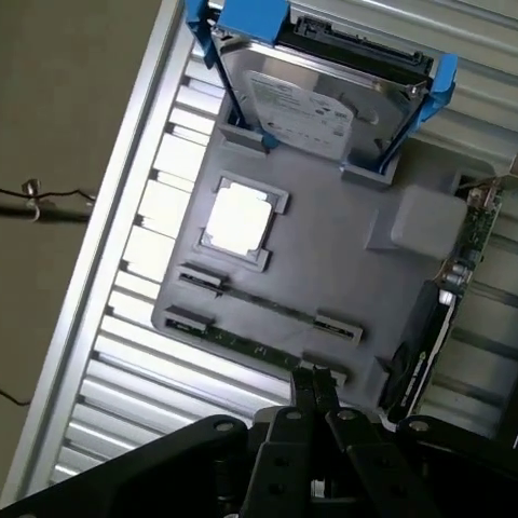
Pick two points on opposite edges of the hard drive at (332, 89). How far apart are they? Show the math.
Real size ≈ 10.9 cm
Opposite edges: (208, 50), (424, 119)
Size in the image = √((424 - 208)² + (119 - 50)²) = 227 px
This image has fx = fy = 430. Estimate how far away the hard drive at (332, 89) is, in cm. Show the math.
Depth = focal length · real size / size in the image = 430 · 10.9 / 227 = 20.6 cm
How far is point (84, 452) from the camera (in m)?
0.360
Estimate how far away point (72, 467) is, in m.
0.358
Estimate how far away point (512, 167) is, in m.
0.204
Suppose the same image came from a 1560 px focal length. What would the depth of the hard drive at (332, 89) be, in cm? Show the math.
Depth = focal length · real size / size in the image = 1560 · 10.9 / 227 = 74.9 cm
